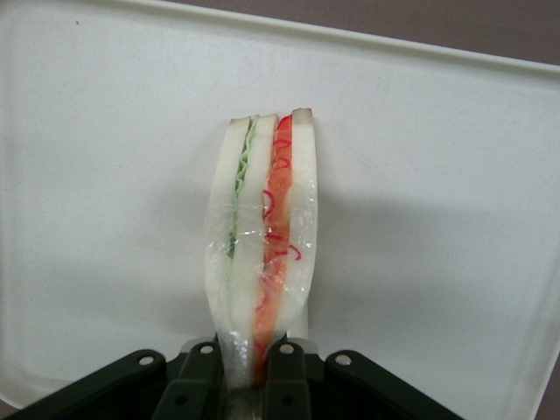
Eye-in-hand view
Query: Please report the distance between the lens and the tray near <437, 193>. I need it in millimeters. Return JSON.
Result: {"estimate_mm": 210}
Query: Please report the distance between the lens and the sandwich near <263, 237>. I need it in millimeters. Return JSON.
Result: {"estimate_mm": 138}
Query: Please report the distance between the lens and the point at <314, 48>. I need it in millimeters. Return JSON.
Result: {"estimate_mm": 191}
